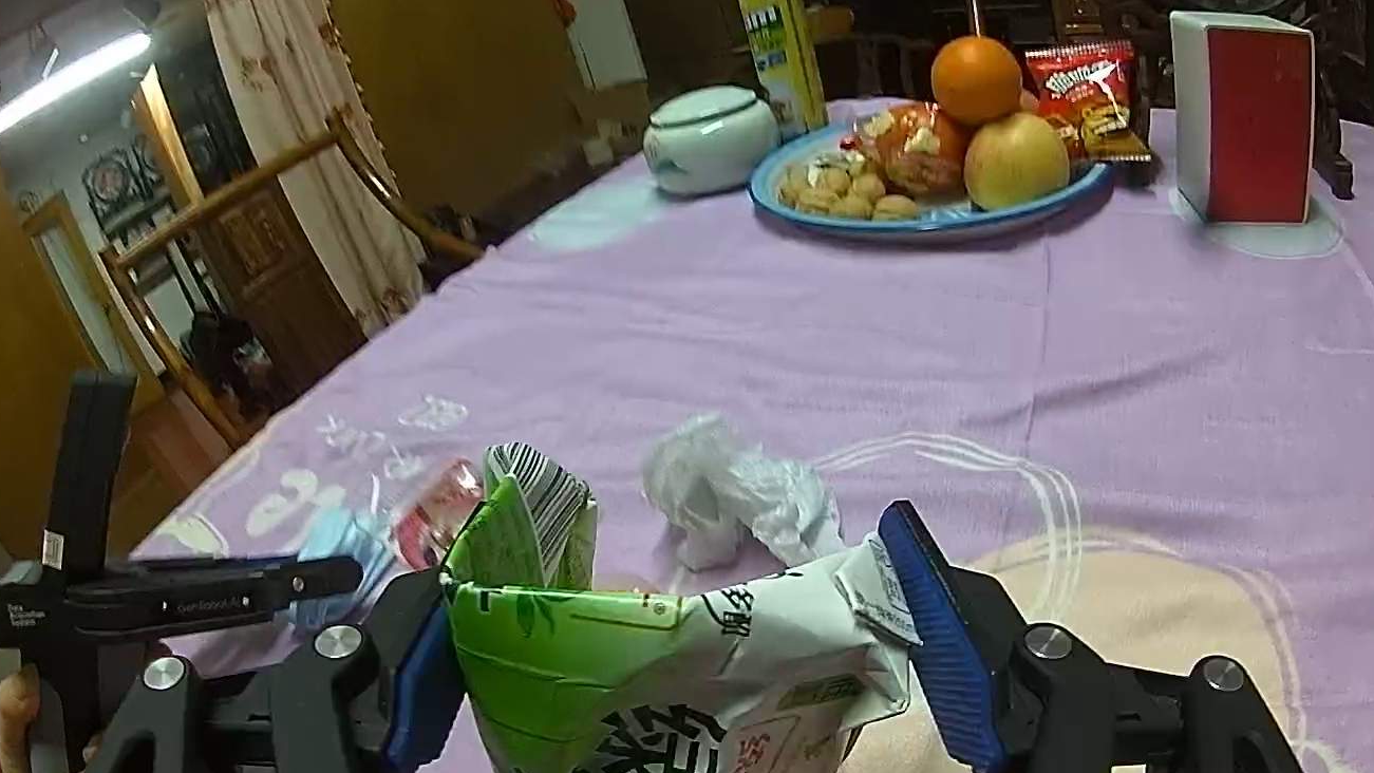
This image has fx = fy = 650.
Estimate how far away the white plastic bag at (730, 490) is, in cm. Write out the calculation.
Real span ≈ 6.5 cm
Opposite edges: (646, 495), (826, 486)
Span in the image = √((826 - 646)² + (495 - 486)²) = 180 px
Depth = focal length · real span / span in the image = 650 · 6.5 / 180 = 23.5 cm
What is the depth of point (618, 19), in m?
2.372
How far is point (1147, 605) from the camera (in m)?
0.169
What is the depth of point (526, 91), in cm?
231.8
